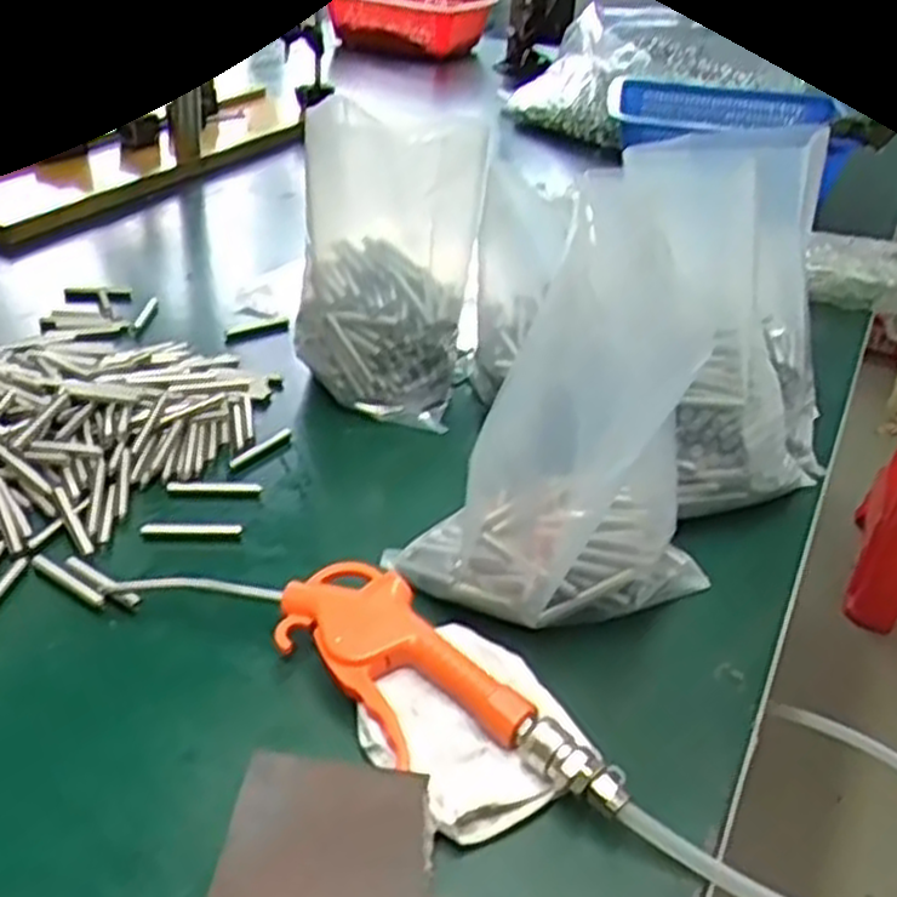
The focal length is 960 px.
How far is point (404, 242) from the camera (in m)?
0.63
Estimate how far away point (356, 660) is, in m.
0.46
